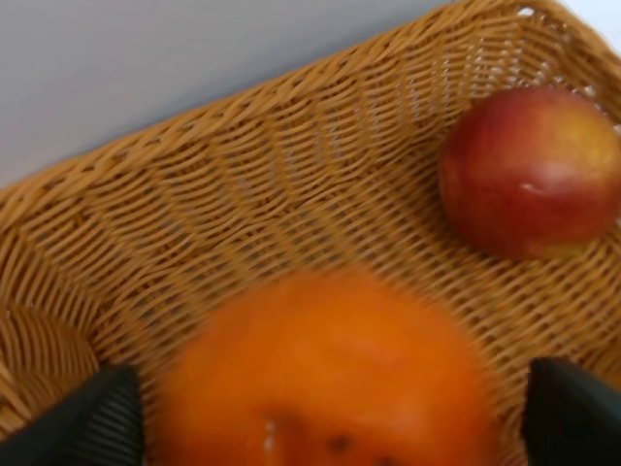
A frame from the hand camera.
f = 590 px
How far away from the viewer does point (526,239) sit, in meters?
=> The distance between the lens and point (526,239) is 0.236 m.
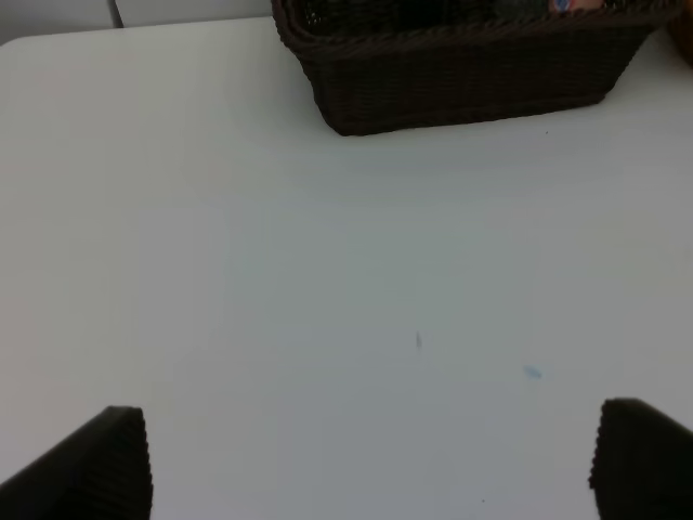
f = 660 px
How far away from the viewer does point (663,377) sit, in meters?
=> The distance between the lens and point (663,377) is 0.411 m.
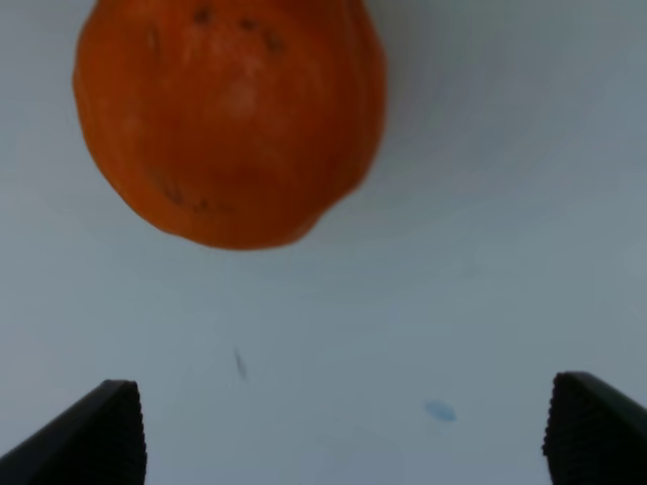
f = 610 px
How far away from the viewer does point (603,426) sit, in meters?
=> The distance between the lens and point (603,426) is 0.096 m.
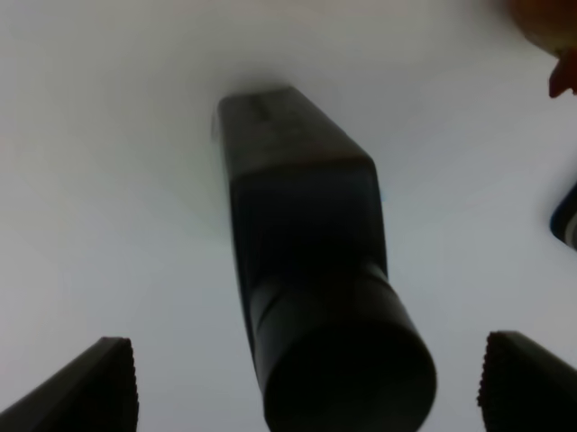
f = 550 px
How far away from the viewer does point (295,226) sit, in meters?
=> The distance between the lens and point (295,226) is 0.128 m.
